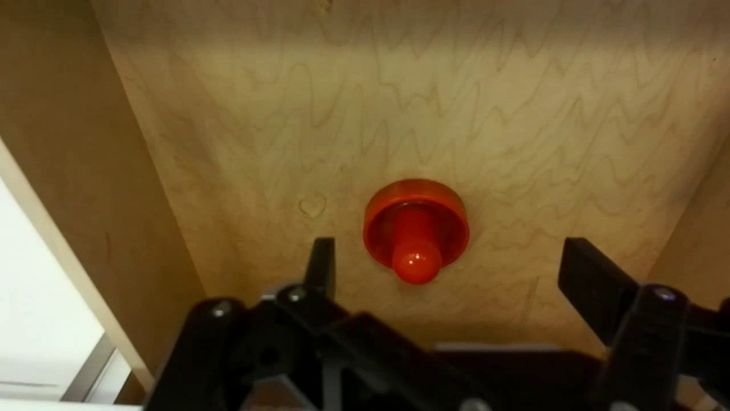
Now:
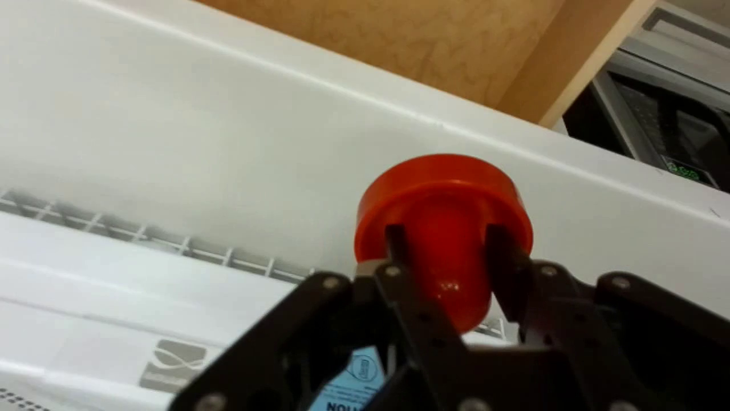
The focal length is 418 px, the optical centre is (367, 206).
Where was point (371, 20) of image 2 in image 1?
[457, 281]
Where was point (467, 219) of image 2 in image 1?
moved
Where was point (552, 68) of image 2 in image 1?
hidden
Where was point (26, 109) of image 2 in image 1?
out of view
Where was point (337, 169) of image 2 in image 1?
out of view
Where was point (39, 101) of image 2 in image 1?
out of view
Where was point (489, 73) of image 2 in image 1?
hidden
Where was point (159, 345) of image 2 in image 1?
out of view
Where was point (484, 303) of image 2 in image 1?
on the gripper
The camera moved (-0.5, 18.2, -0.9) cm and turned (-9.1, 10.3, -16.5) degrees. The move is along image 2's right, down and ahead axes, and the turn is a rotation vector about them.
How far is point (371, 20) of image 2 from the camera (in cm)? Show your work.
Match in image 1: (457, 281)
Lens distortion: small
Corrected for the turn = (457, 281) rotated by (9.1, -10.3, 16.5) degrees = (366, 225)
Parallax in y = 225 - 20 = 205 px
Pixels from centre = 225 - 206 = 19 px
Depth = (focal length · move down - pixels from centre · move ahead) / parallax = (418 · 18.2 - 19 · (-0.9)) / 205 = (7607.6 - (-17.1)) / 205 = 7624.7 / 205 = 37.2 cm
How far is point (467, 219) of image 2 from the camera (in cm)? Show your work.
Match in image 1: it moved, so can't triangulate
Depth ≈ 16.6 cm
